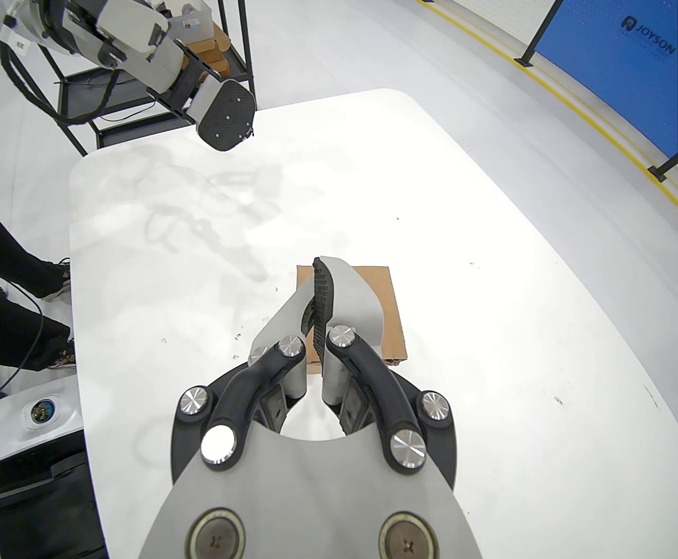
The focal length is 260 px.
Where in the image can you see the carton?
(393,330)

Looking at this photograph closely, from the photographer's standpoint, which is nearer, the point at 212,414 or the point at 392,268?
the point at 212,414

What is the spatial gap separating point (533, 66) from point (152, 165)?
9.731 ft

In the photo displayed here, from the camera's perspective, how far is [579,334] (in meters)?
0.304

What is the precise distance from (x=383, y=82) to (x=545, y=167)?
3.652 feet

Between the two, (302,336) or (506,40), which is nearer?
(302,336)

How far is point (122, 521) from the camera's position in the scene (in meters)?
0.196

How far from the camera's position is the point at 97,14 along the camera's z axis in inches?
5.46

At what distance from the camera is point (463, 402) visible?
0.856 ft

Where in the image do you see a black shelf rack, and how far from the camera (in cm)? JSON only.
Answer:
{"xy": [134, 131], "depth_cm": 97.8}

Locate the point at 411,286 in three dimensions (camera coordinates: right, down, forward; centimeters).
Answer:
(9.8, 1.2, 31.3)

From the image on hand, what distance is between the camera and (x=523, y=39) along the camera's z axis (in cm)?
193.0

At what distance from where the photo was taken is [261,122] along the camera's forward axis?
1.385ft

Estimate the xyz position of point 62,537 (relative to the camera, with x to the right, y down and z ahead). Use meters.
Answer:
(-0.477, 0.466, 0.405)

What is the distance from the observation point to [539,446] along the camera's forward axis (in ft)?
0.814

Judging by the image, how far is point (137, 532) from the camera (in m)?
0.195

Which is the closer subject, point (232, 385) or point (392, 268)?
point (232, 385)

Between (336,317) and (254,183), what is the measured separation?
32.4 cm

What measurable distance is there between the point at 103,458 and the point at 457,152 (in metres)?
0.593
